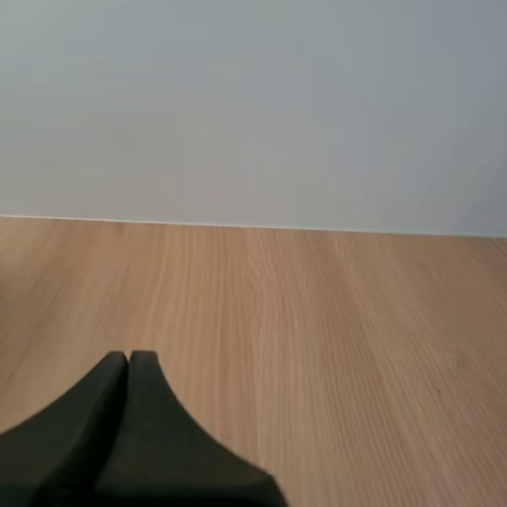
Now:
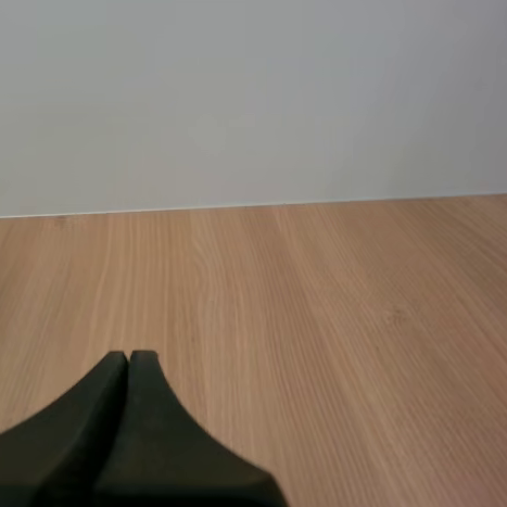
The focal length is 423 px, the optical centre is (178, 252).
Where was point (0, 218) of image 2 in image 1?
[60, 219]
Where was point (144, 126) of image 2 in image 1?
[211, 142]
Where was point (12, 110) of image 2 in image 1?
[85, 117]
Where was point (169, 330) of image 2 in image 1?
[222, 348]
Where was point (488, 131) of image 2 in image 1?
out of view
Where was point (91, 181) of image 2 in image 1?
[152, 191]
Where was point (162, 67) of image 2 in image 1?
[235, 86]
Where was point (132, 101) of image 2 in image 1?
[202, 117]
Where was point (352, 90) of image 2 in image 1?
[427, 121]
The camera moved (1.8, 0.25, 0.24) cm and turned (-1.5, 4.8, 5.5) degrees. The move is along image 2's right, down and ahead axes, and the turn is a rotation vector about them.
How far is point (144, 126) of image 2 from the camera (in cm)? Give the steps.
Same point in image 1: (211, 142)
Lens distortion: small
With the camera's turn undone = (211, 142) rotated by (1.5, -4.8, -5.5) degrees = (164, 129)
Disparity in x = 164 - 144 = 20 px
Pixels from centre = 164 - 178 = -14 px
Depth = (focal length × move right - pixels from centre × move ahead) / disparity = (423 × 1.8 - (-14) × 0.24) / 20 = (761.4 - (-3.36)) / 20 = 764.76 / 20 = 38.2 cm
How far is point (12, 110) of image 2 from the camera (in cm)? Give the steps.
Same point in image 1: (85, 117)
Lens distortion: small
With the camera's turn undone = (85, 117) rotated by (1.5, -4.8, -5.5) degrees = (33, 113)
Disparity in x = 33 - 12 = 21 px
Pixels from centre = 33 - 178 = -145 px
Depth = (focal length × move right - pixels from centre × move ahead) / disparity = (423 × 1.8 - (-145) × 0.24) / 21 = (761.4 - (-34.8)) / 21 = 796.2 / 21 = 37.9 cm
